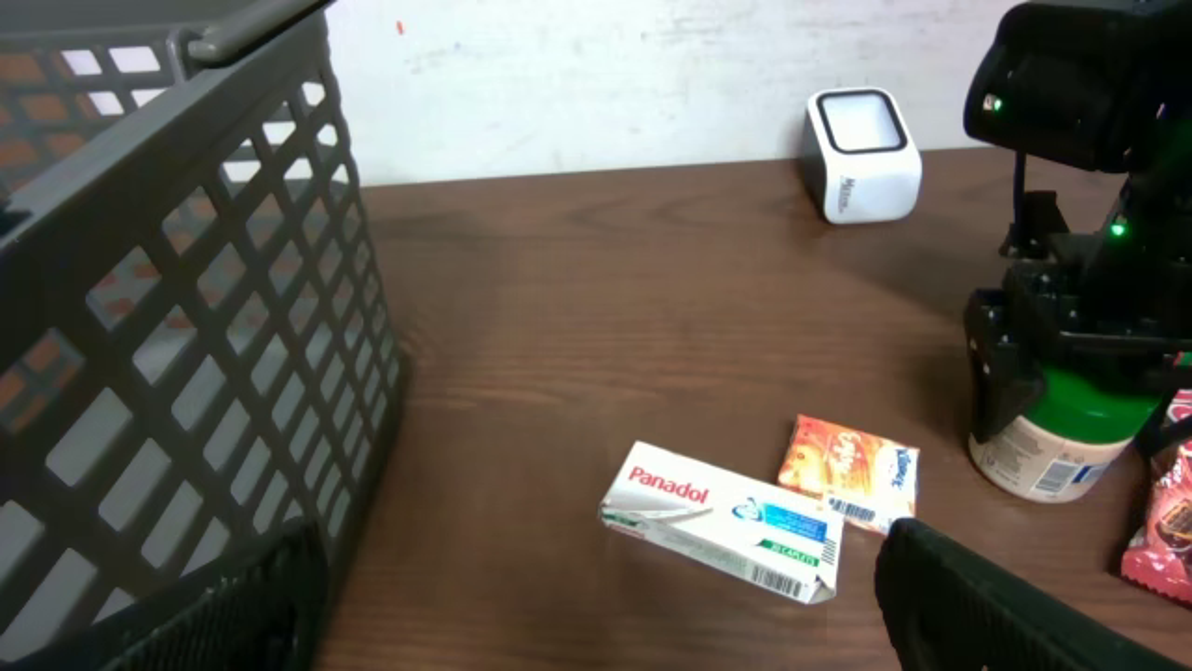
In this image, is the white cardboard Panadol box located at [742, 524] narrower than 3 cm? Answer yes or no.
no

The length of the white cardboard Panadol box located at [742, 524] is what? Use cm. Reply in plain English.
Measured along its longest side, the white cardboard Panadol box located at [742, 524] is about 12.5 cm.

